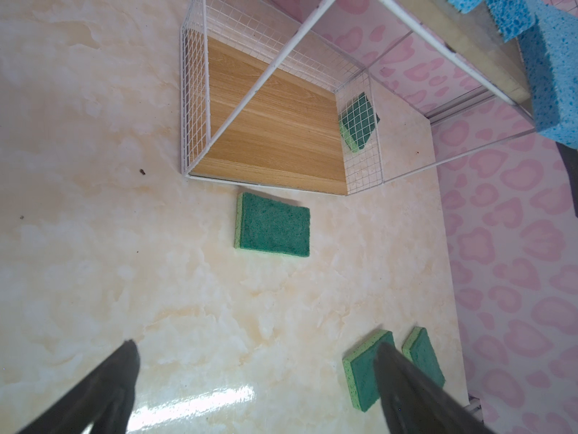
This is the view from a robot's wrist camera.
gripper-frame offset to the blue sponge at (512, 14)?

Right: 18.6 cm, up: 13.0 cm, forward: 15.6 cm

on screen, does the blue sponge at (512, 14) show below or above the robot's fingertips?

Above

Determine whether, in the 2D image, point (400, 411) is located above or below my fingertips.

Below

